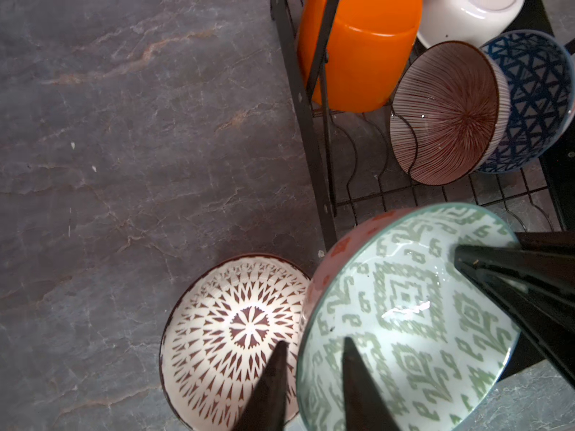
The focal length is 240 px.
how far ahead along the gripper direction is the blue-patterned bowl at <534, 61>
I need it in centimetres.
About 20.1 cm.

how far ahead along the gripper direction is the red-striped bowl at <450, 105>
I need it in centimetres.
About 20.5 cm.

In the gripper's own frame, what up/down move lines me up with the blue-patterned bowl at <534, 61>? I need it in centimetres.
Up 10.5 cm.

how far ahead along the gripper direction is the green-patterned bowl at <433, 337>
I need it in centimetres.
About 3.9 cm.

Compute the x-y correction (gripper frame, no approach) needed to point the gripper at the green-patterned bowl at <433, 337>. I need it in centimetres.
Right 7.3 cm, down 4.3 cm.

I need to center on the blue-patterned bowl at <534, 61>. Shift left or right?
Right.

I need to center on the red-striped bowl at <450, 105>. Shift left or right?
Right.

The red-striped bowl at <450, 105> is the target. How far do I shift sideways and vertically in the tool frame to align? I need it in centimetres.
Right 13.9 cm, up 6.9 cm.

